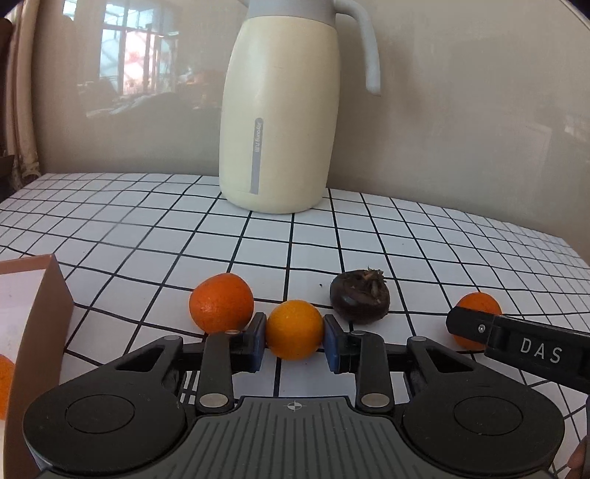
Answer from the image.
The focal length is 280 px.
(1) Considering the location of the dark brown fruit near [359, 293], what displacement along the camera's left/right, up/down and forward/back would the cream thermos jug near [281, 92] need to reach it?
Solution: 5.6 centimeters to the right, 18.2 centimeters down, 5.4 centimeters back.
(2) To get to the cream thermos jug, does the orange near [222, 303] need to travel up or down in the frame?
Solution: Up.
(3) left or right: which way does the orange near [222, 303] go to reach the dark brown fruit near [359, 293]?
Solution: Right.
(4) Does the dark brown fruit near [359, 293] span less than 7 centimeters in width? (yes/no)
Solution: Yes.
(5) The orange near [222, 303] is staying where it is; to get the cream thermos jug there, must it go farther from the camera or closer to it?
Solution: Closer.
